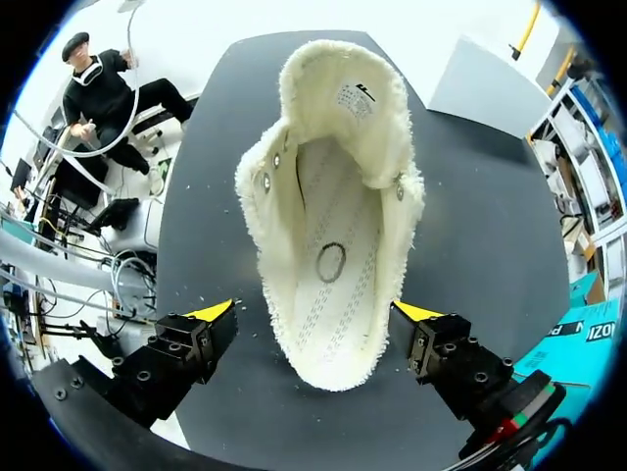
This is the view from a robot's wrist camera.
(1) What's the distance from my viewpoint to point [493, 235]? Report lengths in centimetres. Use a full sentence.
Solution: Looking through the camera, point [493, 235] is about 17.9 cm away.
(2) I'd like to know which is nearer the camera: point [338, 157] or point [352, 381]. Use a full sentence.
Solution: In the depth comparison of point [338, 157] and point [352, 381], the closer one is point [352, 381].
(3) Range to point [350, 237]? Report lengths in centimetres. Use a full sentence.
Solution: The camera is separated from point [350, 237] by 16.8 cm.
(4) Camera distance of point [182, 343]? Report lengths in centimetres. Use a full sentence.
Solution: The depth of point [182, 343] is 6.0 cm.
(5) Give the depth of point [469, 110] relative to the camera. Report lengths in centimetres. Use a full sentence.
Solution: Relative to the camera, point [469, 110] sits at a depth of 21.7 cm.
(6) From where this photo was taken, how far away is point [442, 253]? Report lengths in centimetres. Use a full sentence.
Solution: From the viewpoint of this photo, point [442, 253] is 17.4 cm away.
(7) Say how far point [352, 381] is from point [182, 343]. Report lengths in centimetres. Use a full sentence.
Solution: A string stretched from point [352, 381] to point [182, 343] would measure 10.0 cm.
